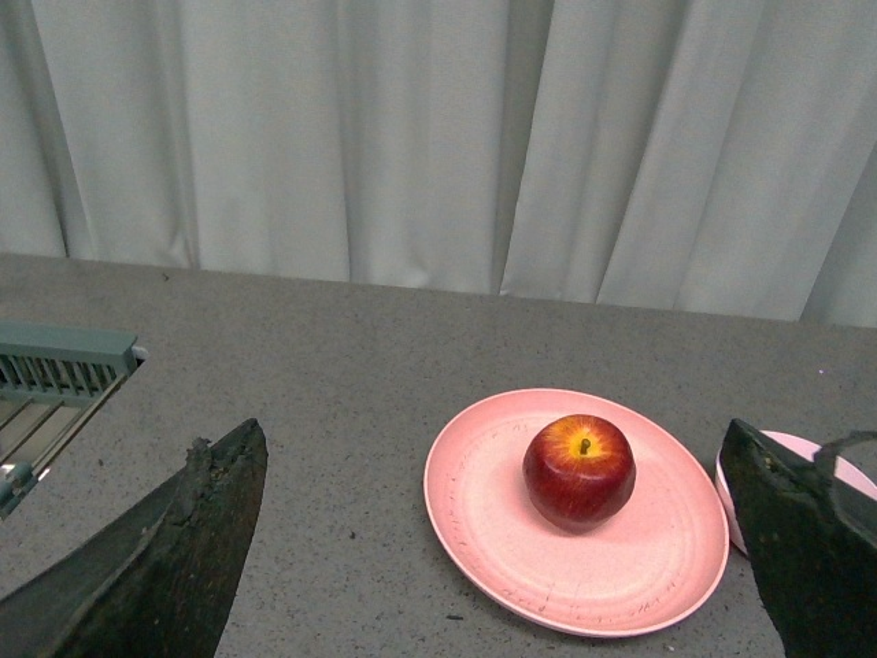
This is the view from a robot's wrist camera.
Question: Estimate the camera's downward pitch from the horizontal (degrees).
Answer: 33

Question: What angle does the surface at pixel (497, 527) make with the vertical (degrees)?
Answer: 88

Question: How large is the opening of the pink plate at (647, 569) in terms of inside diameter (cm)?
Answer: 22

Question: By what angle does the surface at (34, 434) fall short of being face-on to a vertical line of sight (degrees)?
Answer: 7

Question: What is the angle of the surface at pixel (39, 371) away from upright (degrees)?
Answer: 0

